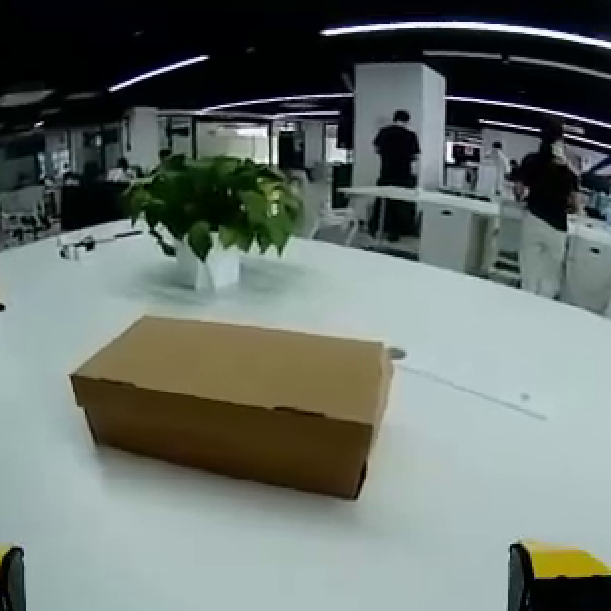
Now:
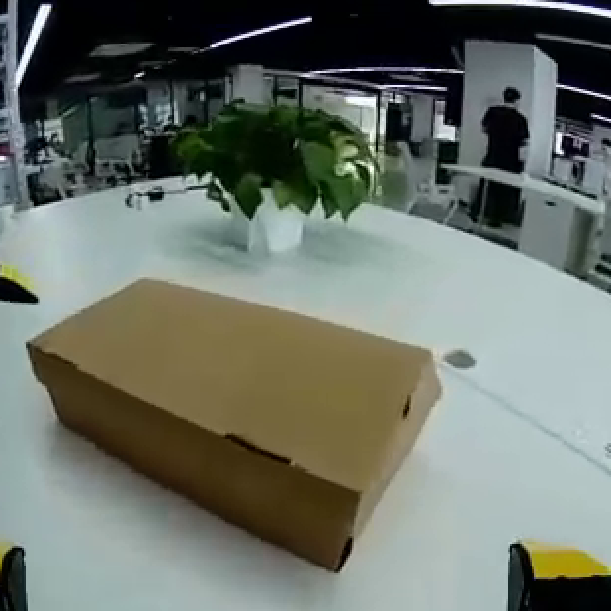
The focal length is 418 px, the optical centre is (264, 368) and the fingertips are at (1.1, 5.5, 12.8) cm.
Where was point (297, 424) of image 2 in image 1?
[315, 395]
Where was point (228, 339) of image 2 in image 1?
[241, 352]
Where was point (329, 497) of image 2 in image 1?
[347, 437]
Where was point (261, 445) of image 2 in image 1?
[301, 409]
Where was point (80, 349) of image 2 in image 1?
[123, 371]
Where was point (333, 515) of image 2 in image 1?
[350, 450]
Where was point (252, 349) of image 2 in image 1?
[261, 356]
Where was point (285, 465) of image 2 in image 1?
[319, 419]
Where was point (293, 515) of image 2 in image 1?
[314, 460]
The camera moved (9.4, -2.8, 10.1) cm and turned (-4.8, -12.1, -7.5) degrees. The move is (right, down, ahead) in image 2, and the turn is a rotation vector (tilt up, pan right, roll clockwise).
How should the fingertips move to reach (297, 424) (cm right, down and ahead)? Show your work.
Same point in image 1: (315, 395)
Lens distortion: small
With the camera's turn undone = (315, 395) rotated by (4.8, 12.1, 7.5) degrees = (406, 373)
Shift in x = 406 − 297 = 109 px
Pixels from centre = 406 − 264 = 142 px
Depth = (focal length × move right − pixels from centre × move ahead) ÷ shift = (418 × 9.4 − 142 × 10.1) ÷ 109 = (3929.2 − 1434.2) ÷ 109 = 2495 ÷ 109 = 22.9 cm
Right of the camera = (x − centre x) × depth ÷ focal length = (297 − 264) × 22.9 ÷ 418 = 1.8 cm
Down from the camera = (y − centre y) × depth ÷ focal length = (424 − 368) × 22.9 ÷ 418 = 3.1 cm
Offset = (right, down, depth) − fingertips = (1.8, 3.1, 22.9) − (1.1, 5.5, 12.8) = (0.7, -2.4, 10.1) cm
Between the fingers? no
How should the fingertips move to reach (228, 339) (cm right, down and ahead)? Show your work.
Same point in image 1: (241, 352)
Lens distortion: small
With the camera's turn undone = (241, 352) rotated by (4.8, 12.1, 7.5) degrees = (334, 319)
Shift in x = 334 − 228 = 106 px
Pixels from centre = 334 − 264 = 70 px
Depth = (focal length × move right − pixels from centre × move ahead) ÷ shift = (418 × 9.4 − 70 × 10.1) ÷ 106 = (3929.2 − 707) ÷ 106 = 3222.2 ÷ 106 = 30.4 cm
Right of the camera = (x − centre x) × depth ÷ focal length = (228 − 264) × 30.4 ÷ 418 = -2.6 cm
Down from the camera = (y − centre y) × depth ÷ focal length = (339 − 368) × 30.4 ÷ 418 = -2.1 cm
Offset = (right, down, depth) − fingertips = (-2.6, -2.1, 30.4) − (1.1, 5.5, 12.8) = (-3.7, -7.6, 17.6) cm
Between the fingers? no
